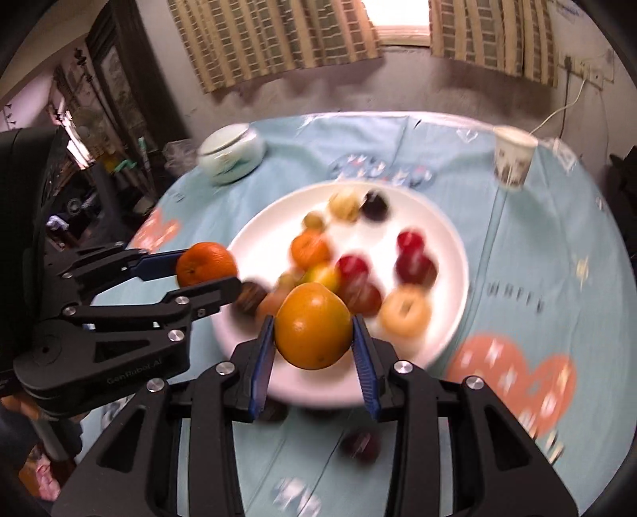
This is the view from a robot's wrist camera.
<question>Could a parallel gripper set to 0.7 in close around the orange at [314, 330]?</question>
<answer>nope</answer>
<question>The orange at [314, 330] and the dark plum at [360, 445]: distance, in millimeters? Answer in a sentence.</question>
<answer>Going straight from the orange at [314, 330] to the dark plum at [360, 445] covers 117 mm.</answer>
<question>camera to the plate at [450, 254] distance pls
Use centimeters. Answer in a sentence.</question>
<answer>The z-distance from the camera to the plate at [450, 254] is 21.0 cm.</answer>
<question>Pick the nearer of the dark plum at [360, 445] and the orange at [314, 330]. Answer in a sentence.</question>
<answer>Between the dark plum at [360, 445] and the orange at [314, 330], the one that comes first in depth is the orange.</answer>
